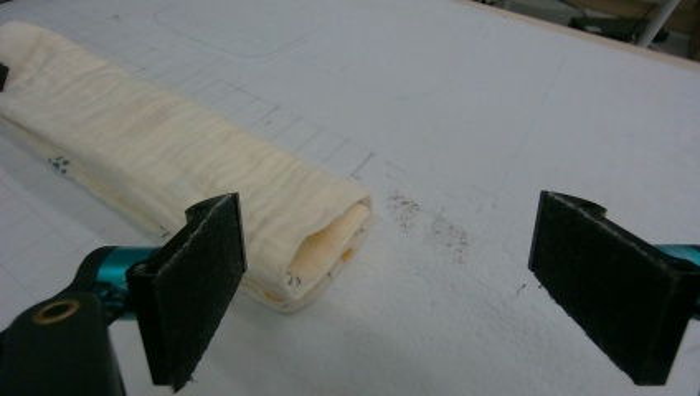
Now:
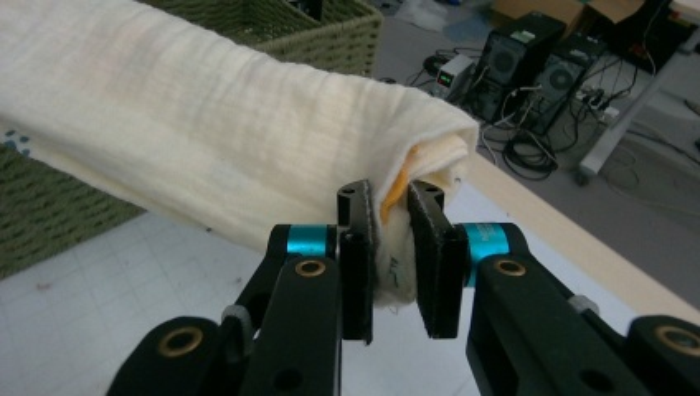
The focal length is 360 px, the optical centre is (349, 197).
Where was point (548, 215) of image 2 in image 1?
out of view
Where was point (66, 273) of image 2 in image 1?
out of view
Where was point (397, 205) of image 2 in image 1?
out of view
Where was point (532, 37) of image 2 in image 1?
out of view
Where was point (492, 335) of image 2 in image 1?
on the gripper
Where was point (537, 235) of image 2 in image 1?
out of view
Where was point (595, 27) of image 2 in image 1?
out of view
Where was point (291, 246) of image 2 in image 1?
on the gripper
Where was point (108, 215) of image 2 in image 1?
out of view
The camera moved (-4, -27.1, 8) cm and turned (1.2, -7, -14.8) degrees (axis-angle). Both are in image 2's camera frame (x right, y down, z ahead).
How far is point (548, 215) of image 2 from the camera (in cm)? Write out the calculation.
Match in image 1: out of view, so can't triangulate
Depth by eye ≈ 37.3 cm
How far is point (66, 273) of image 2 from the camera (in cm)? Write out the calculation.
Match in image 1: out of view, so can't triangulate
Depth by eye ≈ 26.6 cm
